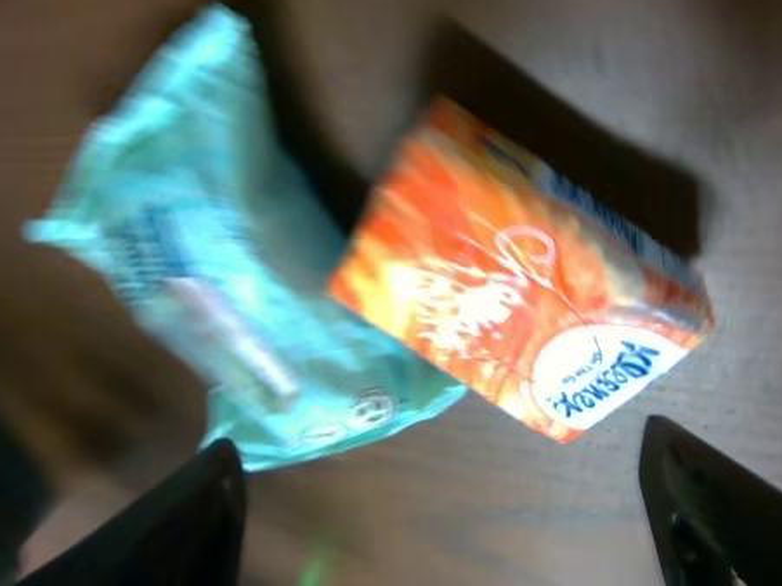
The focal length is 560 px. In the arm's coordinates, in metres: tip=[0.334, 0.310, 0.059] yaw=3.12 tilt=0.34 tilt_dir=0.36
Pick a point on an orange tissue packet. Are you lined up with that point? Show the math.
Orange tissue packet: at (496, 271)
Where the gripper would land: (482, 334)
Offset right in the image ≈ 0.002 m
Offset up in the image ≈ 0.017 m
Image right, in the arm's axes = (cos(yaw), sin(yaw)) = (cos(3.12), sin(3.12)) = (-1.000, 0.022)
Image up, in the arm's axes = (-sin(yaw), cos(yaw)) = (-0.022, -1.000)
Move = offset right · image right + offset up · image up = 0.002 · (-1.000, 0.022) + 0.017 · (-0.022, -1.000) = (-0.002, -0.017) m
New position = tip + move = (0.334, 0.310) + (-0.002, -0.017) = (0.332, 0.293) m
Distance to move = √((-0.002)² + (-0.017)²) = 0.017 m
Lined up (within 0.02 m)? 0.017 < 0.02, so yes
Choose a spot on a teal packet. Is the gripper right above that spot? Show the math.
Teal packet: at (184, 210)
Where the gripper would land: (482, 334)
Offset right in the image ≈ -0.067 m
Offset up in the image ≈ 0.026 m
Image right, in the arm's axes = (cos(yaw), sin(yaw)) = (cos(3.12), sin(3.12)) = (-1.000, 0.022)
Image up, in the arm's axes = (-sin(yaw), cos(yaw)) = (-0.022, -1.000)
Move = offset right · image right + offset up · image up = -0.067 · (-1.000, 0.022) + 0.026 · (-0.022, -1.000) = (0.066, -0.027) m
New position = tip + move = (0.334, 0.310) + (0.066, -0.027) = (0.400, 0.283) m
Distance to move = √(0.066² + (-0.027)²) = 0.071 m
Lined up (within 0.02 m)? 0.071 ≥ 0.02, so no
